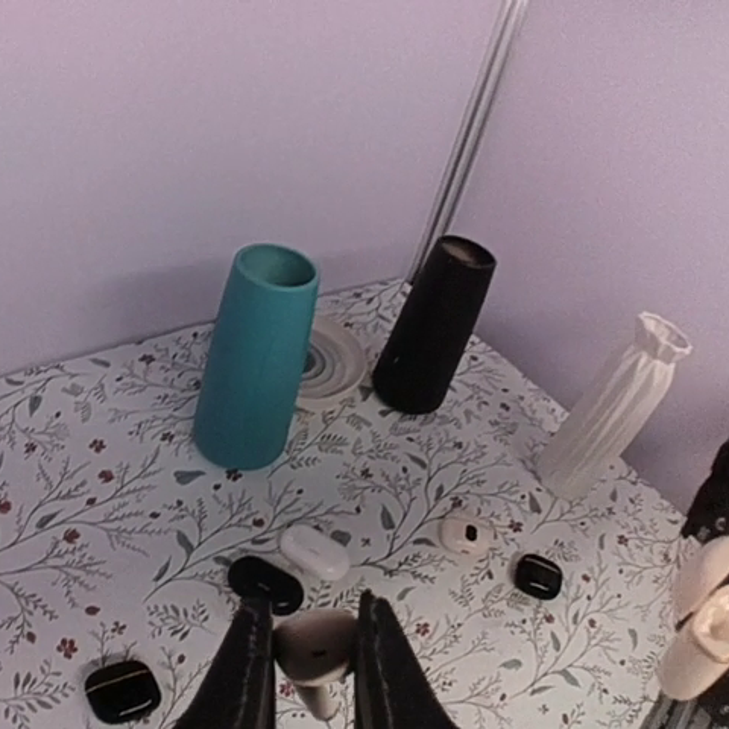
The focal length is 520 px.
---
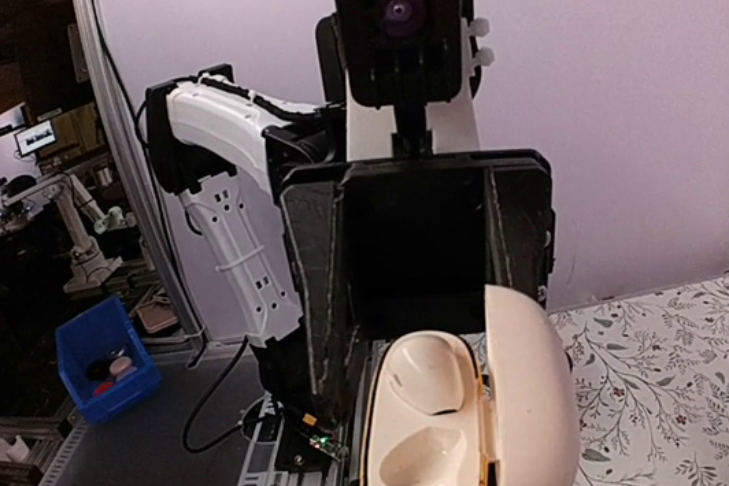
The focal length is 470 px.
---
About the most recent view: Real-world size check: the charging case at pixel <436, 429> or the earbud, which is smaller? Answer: The earbud
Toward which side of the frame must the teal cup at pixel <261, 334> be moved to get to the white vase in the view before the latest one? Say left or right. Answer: Right
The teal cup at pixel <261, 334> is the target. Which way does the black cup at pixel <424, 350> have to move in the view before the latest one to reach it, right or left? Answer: Left
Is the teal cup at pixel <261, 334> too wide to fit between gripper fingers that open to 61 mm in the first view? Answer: Yes
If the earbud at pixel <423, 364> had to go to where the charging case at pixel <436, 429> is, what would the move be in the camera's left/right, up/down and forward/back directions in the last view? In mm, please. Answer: 2 mm right, 10 mm down, 7 mm back
